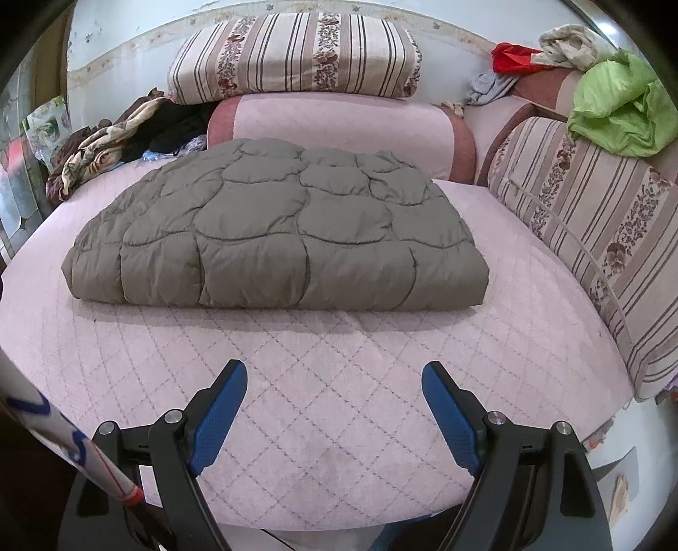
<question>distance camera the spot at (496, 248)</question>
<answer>approx. 0.407 meters</answer>
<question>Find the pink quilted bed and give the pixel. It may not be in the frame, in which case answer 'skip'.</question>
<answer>(339, 382)</answer>
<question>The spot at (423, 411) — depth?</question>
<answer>approx. 0.193 meters</answer>
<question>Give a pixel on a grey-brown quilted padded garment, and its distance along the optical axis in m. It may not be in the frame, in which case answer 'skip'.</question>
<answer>(276, 237), 0.212 meters</answer>
